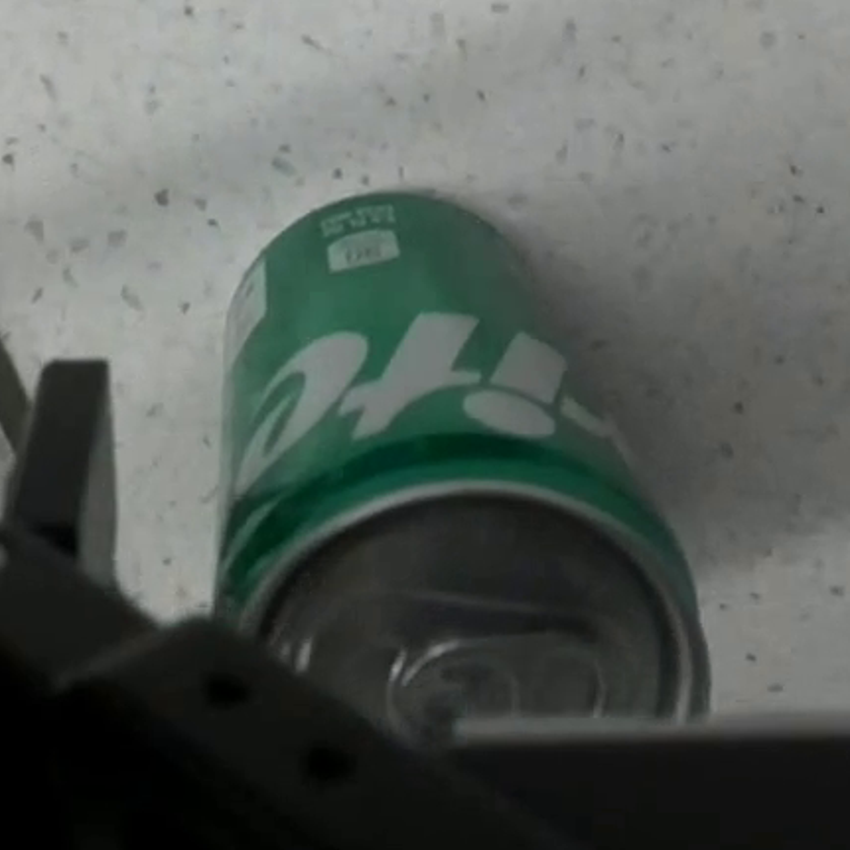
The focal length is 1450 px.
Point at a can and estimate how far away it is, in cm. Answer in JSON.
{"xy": [456, 568], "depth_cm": 15.5}
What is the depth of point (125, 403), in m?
0.266
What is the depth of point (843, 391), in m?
0.268
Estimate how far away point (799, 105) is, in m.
0.251
